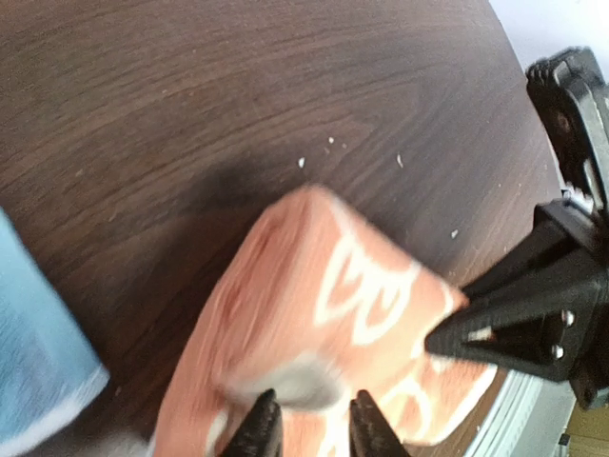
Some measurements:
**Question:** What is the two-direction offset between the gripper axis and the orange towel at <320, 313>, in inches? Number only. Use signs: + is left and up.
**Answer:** (+0, +1)

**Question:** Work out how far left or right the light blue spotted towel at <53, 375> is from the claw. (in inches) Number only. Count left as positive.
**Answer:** +3

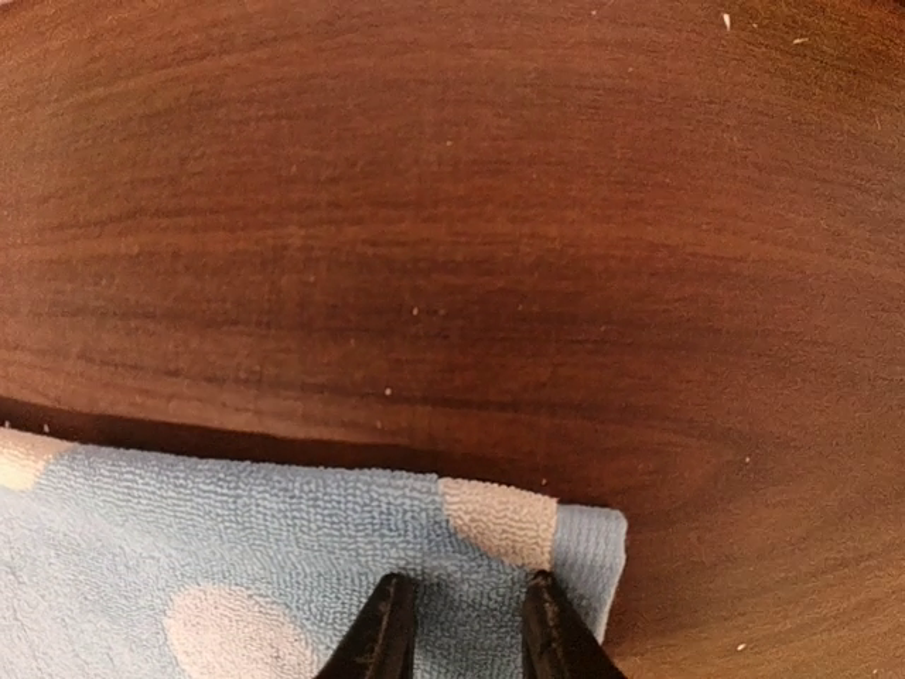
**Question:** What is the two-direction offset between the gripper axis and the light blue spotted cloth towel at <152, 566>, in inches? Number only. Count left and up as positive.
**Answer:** (+3, +0)

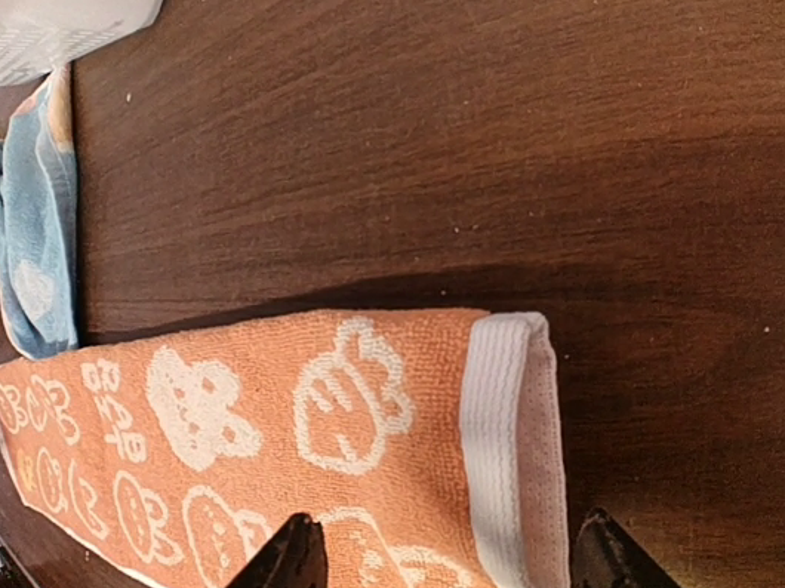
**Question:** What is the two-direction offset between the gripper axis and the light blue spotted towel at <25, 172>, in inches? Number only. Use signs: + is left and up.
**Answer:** (+12, +2)

